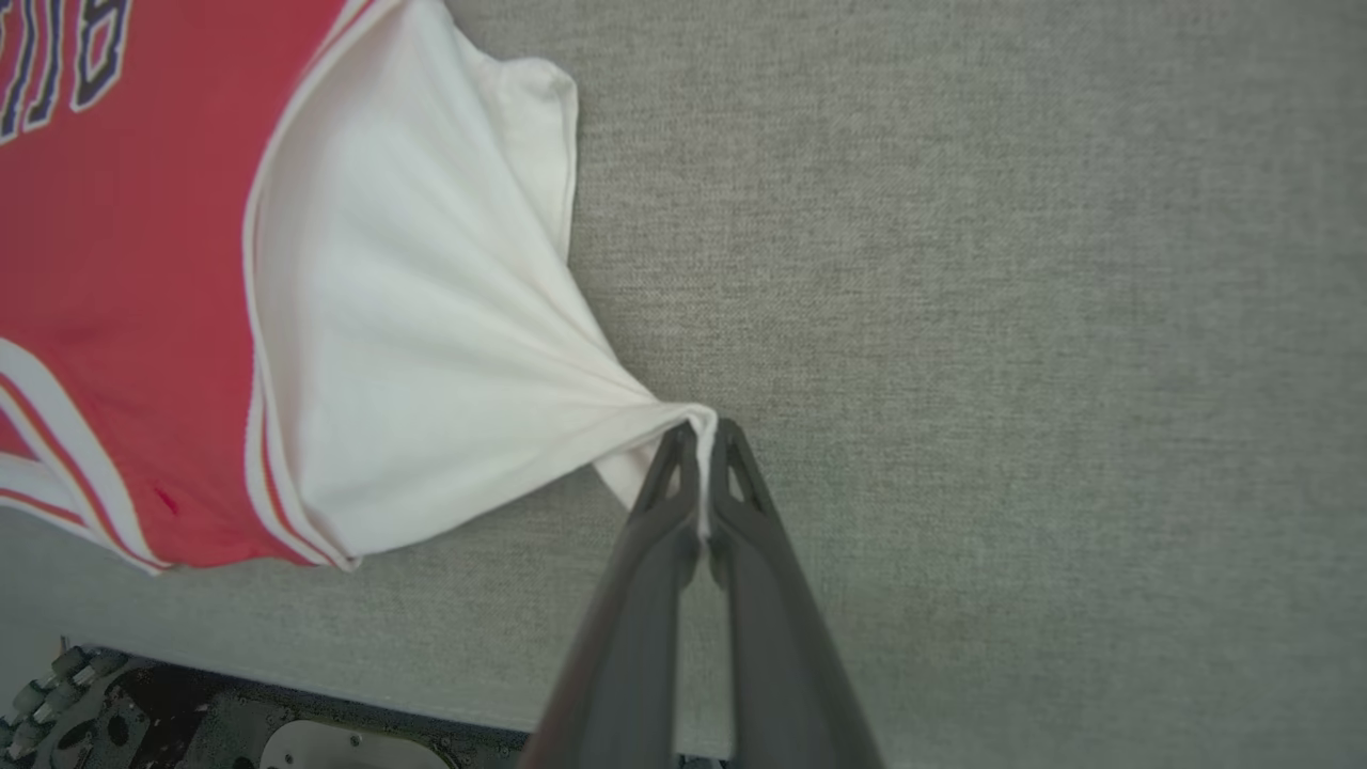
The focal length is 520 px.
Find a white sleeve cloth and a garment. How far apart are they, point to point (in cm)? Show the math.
White sleeve cloth: at (453, 391), depth ≈ 12.3 cm
Garment: at (311, 370), depth ≈ 12.8 cm
Offset in the image plane ≈ 3.9 cm
Depth offset = 12.8 − 12.3 = 0.5 cm
Distance = √(offset in the image plane² + depth offset²) = √(3.9² + 0.5²) = 3.9 cm
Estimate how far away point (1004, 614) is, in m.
0.120
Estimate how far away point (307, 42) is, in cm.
12.8
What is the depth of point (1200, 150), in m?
0.109
